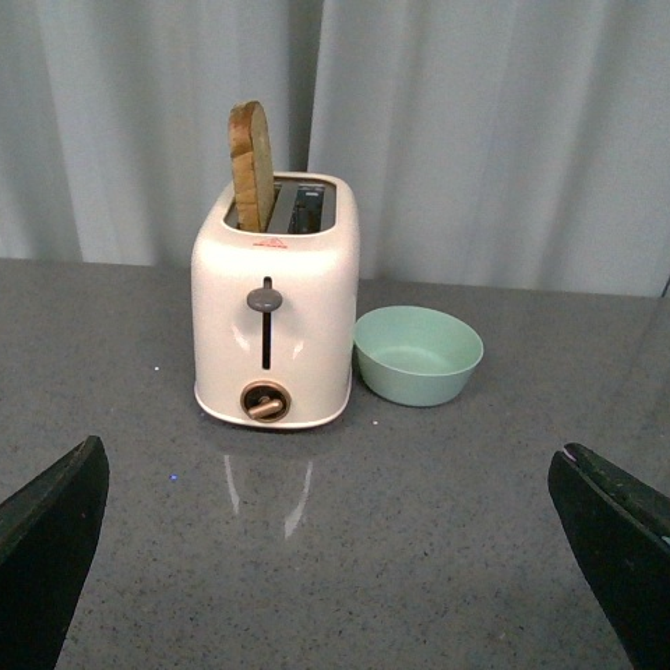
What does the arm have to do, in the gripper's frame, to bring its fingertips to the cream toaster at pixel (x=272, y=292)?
9 millimeters left, 88 millimeters down and 263 millimeters forward
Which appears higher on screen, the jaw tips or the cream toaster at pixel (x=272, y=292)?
the cream toaster at pixel (x=272, y=292)
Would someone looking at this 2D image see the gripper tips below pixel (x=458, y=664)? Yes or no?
no
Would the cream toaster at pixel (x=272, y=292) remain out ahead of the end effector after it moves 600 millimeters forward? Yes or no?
no
